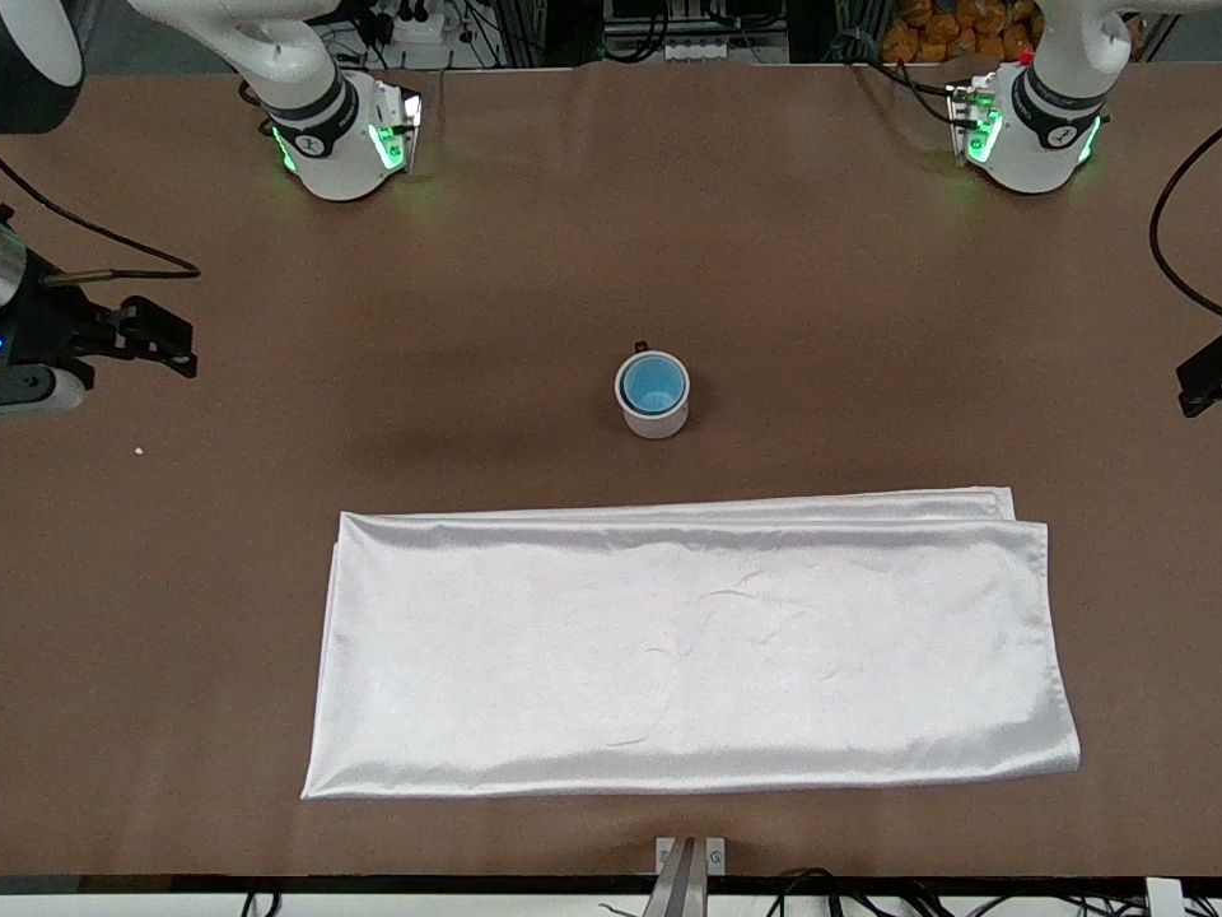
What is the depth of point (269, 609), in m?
1.074
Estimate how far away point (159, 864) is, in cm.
97.0
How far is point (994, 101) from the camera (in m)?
1.243
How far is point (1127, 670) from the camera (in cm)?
102.0
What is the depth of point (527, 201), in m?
1.277
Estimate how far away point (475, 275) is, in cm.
123.1
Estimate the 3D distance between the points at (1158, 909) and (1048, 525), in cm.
44.4
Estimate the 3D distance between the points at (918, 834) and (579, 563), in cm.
51.2
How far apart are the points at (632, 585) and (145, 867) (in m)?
0.646
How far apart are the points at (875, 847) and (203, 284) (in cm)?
119.0
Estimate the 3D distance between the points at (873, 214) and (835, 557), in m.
0.531
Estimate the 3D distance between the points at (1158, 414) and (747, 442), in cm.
55.9
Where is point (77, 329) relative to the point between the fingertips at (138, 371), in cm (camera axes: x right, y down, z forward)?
2.3, -2.0, -10.5
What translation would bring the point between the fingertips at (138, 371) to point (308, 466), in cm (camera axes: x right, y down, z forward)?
-3.6, 8.6, 41.4
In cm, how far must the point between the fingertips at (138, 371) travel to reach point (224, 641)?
46.8
